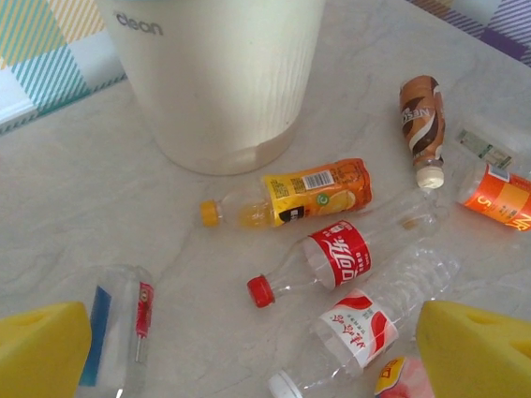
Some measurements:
[request] What about the red label @ 344,246, within 230mm of the jaw tips? Return a boolean.
[reply] false
[request] How far does the hand need to go straight ahead to be even with the orange juice bottle @ 275,199? (Unit: millimeters) Number only.
[reply] 296
[request] Sideways distance, fingertips to the orange juice bottle @ 275,199? (Unit: millimeters) Number only. Use signs: + is right.
[reply] 29
